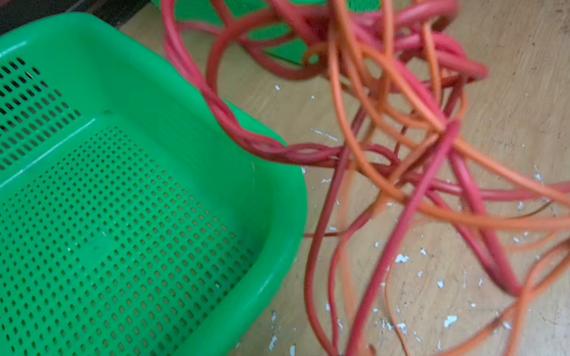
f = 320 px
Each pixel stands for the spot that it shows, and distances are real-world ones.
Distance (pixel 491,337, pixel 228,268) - 0.184 meters
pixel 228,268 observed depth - 0.244 meters
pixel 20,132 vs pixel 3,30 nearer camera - pixel 20,132
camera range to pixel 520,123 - 0.248 meters
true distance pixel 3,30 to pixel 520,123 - 0.586 meters
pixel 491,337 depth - 0.178 meters
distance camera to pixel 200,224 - 0.271 meters
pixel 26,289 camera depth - 0.280 meters
